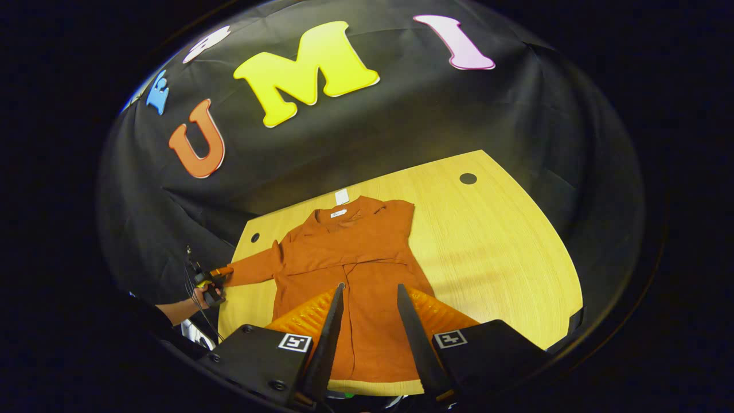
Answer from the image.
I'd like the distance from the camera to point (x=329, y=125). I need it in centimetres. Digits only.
49.1
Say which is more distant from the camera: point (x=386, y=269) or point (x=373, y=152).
point (x=373, y=152)
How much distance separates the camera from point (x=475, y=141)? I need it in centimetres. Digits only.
55.2
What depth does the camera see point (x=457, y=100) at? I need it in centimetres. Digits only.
43.3
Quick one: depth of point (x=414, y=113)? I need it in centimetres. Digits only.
47.8
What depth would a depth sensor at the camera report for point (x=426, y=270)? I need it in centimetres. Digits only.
38.8
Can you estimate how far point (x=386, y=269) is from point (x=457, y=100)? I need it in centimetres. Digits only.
60.9
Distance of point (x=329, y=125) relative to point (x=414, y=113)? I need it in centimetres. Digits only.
26.1
